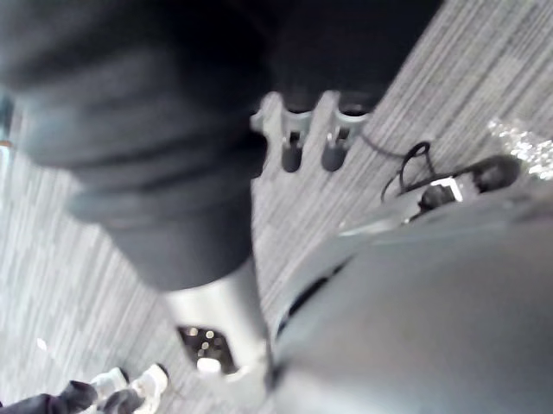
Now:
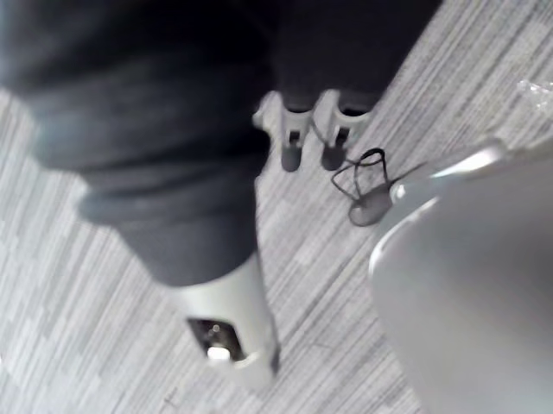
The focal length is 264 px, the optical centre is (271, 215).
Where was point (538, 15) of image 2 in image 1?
[512, 49]
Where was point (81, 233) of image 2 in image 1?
[104, 244]
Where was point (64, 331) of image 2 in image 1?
[94, 327]
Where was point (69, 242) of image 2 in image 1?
[95, 252]
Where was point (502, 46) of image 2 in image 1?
[473, 82]
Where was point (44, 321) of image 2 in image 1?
[78, 317]
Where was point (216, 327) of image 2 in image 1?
on the gripper
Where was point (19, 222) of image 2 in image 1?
[55, 232]
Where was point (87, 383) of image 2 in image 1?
[114, 372]
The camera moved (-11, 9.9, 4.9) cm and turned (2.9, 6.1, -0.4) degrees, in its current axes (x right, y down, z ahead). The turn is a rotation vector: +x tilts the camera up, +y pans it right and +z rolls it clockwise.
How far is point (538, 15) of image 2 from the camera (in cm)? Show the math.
Same point in image 1: (512, 49)
Lens distortion: too large to triangulate
Depth ≈ 46.4 cm
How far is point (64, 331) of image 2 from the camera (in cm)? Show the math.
Same point in image 1: (94, 327)
Lens distortion: small
Without the rotation = (94, 327) rotated by (-2.9, -6.1, 0.4) degrees = (44, 352)
Shift in y = 352 - 331 = 21 px
Pixels from centre = 352 - 215 = 137 px
Depth = (focal length × move down - pixels from centre × move ahead) / shift = (264 × 9.9 - 137 × 4.9) / 21 = (2613.6 - 671.3) / 21 = 1942.3 / 21 = 92.5 cm
